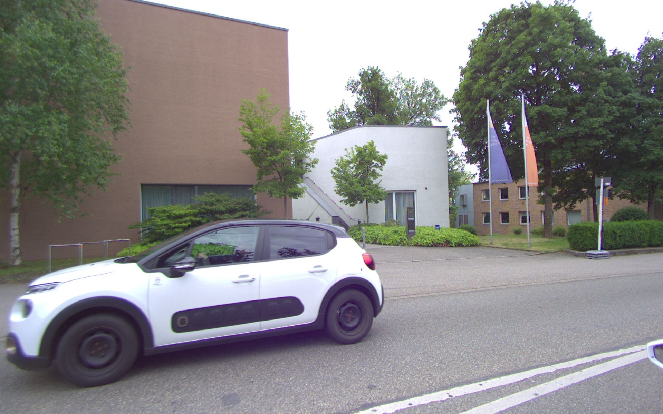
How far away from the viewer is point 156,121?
14190 millimetres

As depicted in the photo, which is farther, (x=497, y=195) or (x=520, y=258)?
(x=497, y=195)

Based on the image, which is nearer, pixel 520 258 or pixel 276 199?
pixel 520 258

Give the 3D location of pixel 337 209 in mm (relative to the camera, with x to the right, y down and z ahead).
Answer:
(268, 17, 24359)

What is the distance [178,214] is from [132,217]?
9.24 feet

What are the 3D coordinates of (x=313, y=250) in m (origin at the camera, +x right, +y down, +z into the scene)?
(-0.25, 0.47, 4.03)

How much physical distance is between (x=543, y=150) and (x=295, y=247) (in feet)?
65.7

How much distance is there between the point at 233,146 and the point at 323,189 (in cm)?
1092

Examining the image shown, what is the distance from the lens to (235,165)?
1537cm

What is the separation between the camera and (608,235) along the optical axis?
15.1 m

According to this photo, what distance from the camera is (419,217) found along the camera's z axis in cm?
2312

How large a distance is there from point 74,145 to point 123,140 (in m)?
5.49

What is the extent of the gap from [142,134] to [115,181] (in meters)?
2.12

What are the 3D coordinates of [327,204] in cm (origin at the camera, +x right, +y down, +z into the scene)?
(-45, -30, 2309)

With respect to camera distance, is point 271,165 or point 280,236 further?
point 271,165

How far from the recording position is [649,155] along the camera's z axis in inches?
686

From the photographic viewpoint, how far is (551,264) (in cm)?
1118

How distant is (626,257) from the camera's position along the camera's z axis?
1301 cm

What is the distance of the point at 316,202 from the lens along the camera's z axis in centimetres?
2328

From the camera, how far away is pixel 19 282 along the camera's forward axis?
7.57 meters

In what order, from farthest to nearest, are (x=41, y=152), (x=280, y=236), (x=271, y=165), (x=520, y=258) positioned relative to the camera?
(x=271, y=165), (x=520, y=258), (x=41, y=152), (x=280, y=236)

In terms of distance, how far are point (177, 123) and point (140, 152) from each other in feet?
6.23

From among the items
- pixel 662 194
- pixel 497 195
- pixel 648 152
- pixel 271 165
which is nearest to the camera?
pixel 271 165
